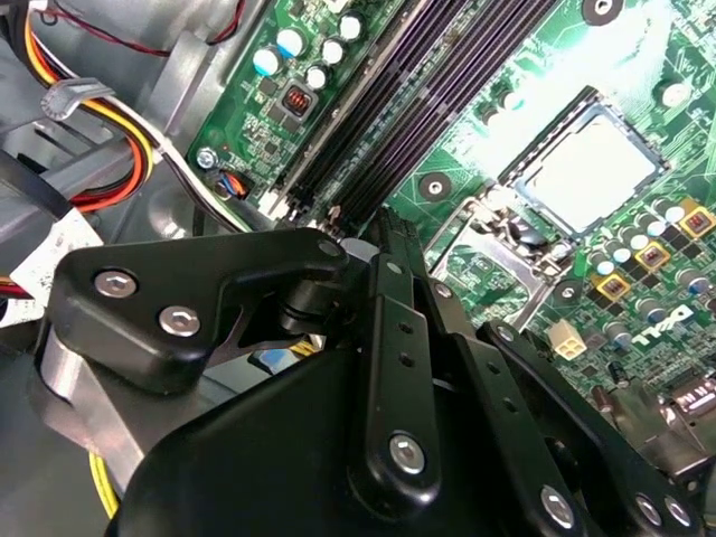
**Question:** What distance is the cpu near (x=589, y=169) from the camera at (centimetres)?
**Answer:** 15.3 centimetres

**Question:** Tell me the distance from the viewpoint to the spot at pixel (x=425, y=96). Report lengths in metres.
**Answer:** 0.145 metres

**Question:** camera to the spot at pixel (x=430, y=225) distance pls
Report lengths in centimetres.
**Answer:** 17.6 centimetres

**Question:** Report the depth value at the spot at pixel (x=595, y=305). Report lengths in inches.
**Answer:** 7.5 inches

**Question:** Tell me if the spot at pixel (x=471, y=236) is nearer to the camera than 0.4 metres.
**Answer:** yes

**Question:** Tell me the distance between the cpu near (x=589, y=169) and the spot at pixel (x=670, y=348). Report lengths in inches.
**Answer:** 4.2 inches

